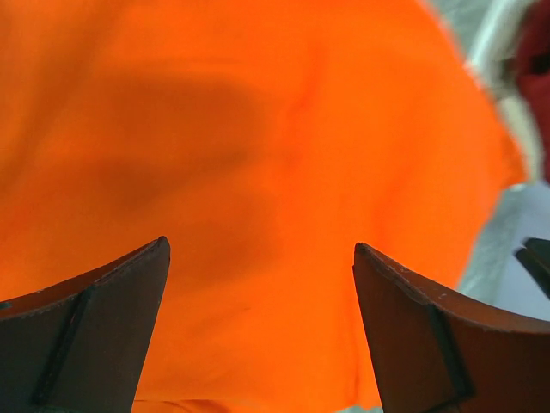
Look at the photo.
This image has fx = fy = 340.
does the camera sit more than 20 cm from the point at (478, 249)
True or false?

True

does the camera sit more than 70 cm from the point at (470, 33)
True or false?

False

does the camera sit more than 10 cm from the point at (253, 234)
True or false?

True

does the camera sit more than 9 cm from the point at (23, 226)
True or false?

True

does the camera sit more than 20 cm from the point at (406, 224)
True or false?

True

